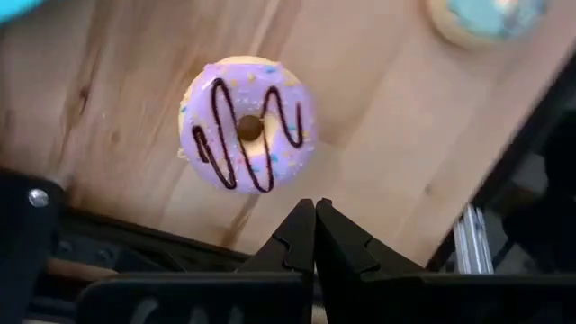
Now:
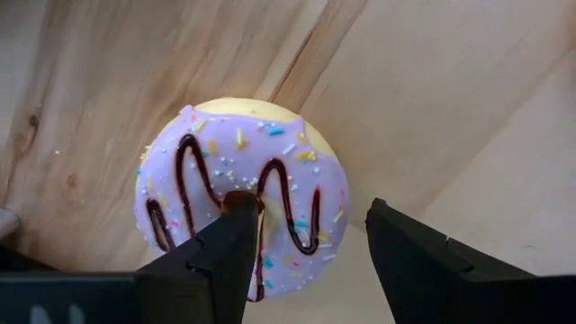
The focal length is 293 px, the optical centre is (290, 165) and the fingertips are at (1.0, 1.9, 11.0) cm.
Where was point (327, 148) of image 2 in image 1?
[297, 80]
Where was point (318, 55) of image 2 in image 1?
[282, 26]
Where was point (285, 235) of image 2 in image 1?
[283, 137]
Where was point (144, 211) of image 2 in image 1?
[190, 135]
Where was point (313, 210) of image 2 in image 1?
[297, 118]
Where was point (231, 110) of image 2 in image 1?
[242, 61]
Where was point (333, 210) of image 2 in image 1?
[308, 116]
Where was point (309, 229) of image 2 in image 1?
[296, 131]
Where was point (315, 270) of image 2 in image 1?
[303, 158]
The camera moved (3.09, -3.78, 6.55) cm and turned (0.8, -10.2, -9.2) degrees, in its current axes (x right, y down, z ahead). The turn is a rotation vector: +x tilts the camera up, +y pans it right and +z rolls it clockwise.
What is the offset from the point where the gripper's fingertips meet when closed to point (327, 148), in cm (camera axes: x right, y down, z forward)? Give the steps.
Same point in image 1: (297, 80)
Lens distortion: small
Corrected for the turn = (297, 80) rotated by (-0.8, 10.2, 9.2) degrees = (363, 89)
Shift in y = 89 - 148 = -59 px
Pixels from centre = 89 - 165 = -76 px
Depth = (focal length * move down - pixels from centre * move ahead) / shift = (293 * (-3.78) - (-76) * 6.55) / (-59) = (-1107.54 - (-497.8)) / (-59) = -609.74 / (-59) = 10.3 cm
Right of the camera = (x - centre x) * depth / focal length = (327 - 290) * 10.3 / 293 = 1.3 cm
Down from the camera = (y - centre y) * depth / focal length = (148 - 165) * 10.3 / 293 = -0.6 cm
Offset = (right, down, depth) - fingertips = (1.3, -0.6, 10.3) - (1.0, 1.9, 11.0) = (0.3, -2.5, -0.7) cm
Is that point where the fingertips would close? no
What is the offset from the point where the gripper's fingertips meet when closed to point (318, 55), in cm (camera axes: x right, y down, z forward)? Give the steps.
Same point in image 1: (282, 26)
Lens distortion: small
Corrected for the turn = (282, 26) rotated by (-0.8, 10.2, 9.2) degrees = (357, 33)
Shift in x = 357 - 318 = 39 px
Pixels from centre = 357 - 290 = 67 px
Depth = (focal length * move right - pixels from centre * move ahead) / shift = (293 * 3.09 - 67 * 6.55) / 39 = (905.37 - 438.85) / 39 = 466.52 / 39 = 12.0 cm
Right of the camera = (x - centre x) * depth / focal length = (318 - 290) * 12.0 / 293 = 1.1 cm
Down from the camera = (y - centre y) * depth / focal length = (55 - 165) * 12.0 / 293 = -4.5 cm
Offset = (right, down, depth) - fingertips = (1.1, -4.5, 12.0) - (1.0, 1.9, 11.0) = (0.1, -6.4, 1.0) cm
Is that point where the fingertips would close? no
